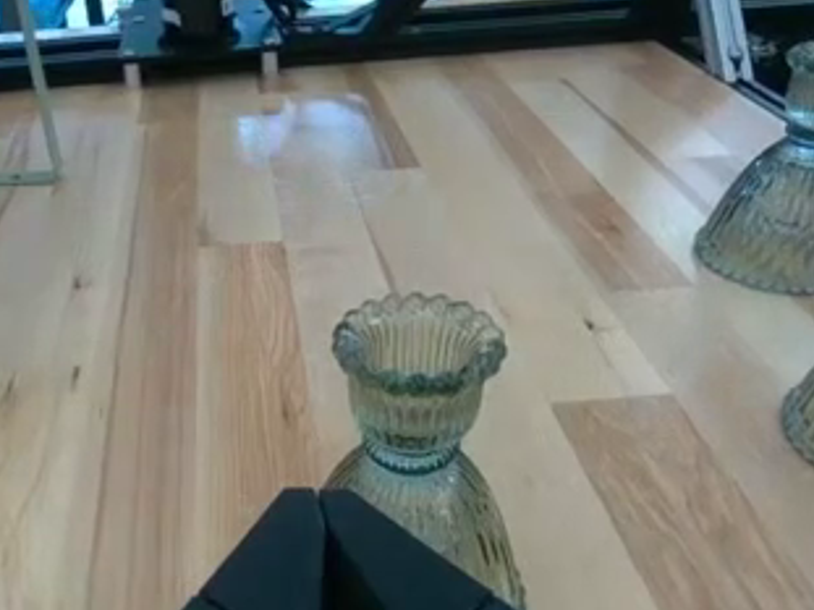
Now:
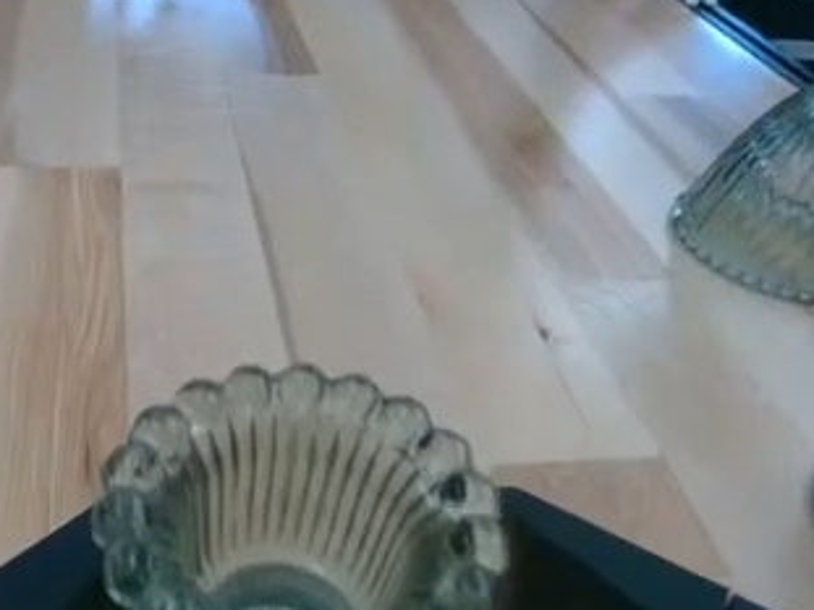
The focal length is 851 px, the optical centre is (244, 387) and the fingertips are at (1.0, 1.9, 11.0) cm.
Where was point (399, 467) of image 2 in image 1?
[465, 335]
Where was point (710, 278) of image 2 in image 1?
[723, 284]
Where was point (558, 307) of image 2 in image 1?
[602, 309]
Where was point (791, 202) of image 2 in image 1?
[783, 224]
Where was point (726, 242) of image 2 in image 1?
[737, 258]
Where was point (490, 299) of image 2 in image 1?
[551, 307]
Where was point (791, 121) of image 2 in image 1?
[773, 167]
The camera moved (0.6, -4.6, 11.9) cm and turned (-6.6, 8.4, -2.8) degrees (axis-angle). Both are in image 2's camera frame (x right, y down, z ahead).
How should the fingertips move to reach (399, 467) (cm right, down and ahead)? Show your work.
Same point in image 1: (465, 335)
Lens distortion: small
With the camera's turn undone = (465, 335) rotated by (6.6, -8.4, 2.8) degrees = (342, 246)
Shift in y = 246 - 467 = -221 px
Pixels from centre = 246 - 387 = -141 px
Depth = (focal length * move down - pixels from centre * move ahead) / shift = (851 * (-4.6) - (-141) * 11.9) / (-221) = (-3914.6 - (-1677.9)) / (-221) = -2236.7 / (-221) = 10.1 cm
Right of the camera = (x - centre x) * depth / focal length = (399 - 244) * 10.1 / 851 = 1.8 cm
Down from the camera = (y - centre y) * depth / focal length = (467 - 387) * 10.1 / 851 = 0.9 cm
From the fingertips = (right, down, depth) - fingertips = (1.8, 0.9, 10.1) - (1.0, 1.9, 11.0) = (0.8, -1.0, -0.9) cm
Would closing now pinch that exact spot? maybe
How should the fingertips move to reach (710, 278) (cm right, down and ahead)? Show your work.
Same point in image 1: (723, 284)
Lens distortion: small
With the camera's turn undone = (723, 284) rotated by (6.6, -8.4, 2.8) degrees = (584, 213)
Shift in x = 584 - 710 = -126 px
Pixels from centre = 584 - 244 = 340 px
Depth = (focal length * move right - pixels from centre * move ahead) / shift = (851 * 0.6 - 340 * 11.9) / (-126) = (510.6 - 4046) / (-126) = -3535.4 / (-126) = 28.1 cm
Right of the camera = (x - centre x) * depth / focal length = (710 - 244) * 28.1 / 851 = 15.4 cm
Down from the camera = (y - centre y) * depth / focal length = (278 - 387) * 28.1 / 851 = -3.6 cm
From the fingertips = (right, down, depth) - fingertips = (15.4, -3.6, 28.1) - (1.0, 1.9, 11.0) = (14.4, -5.5, 17.1) cm
Would closing now pinch that exact spot? no
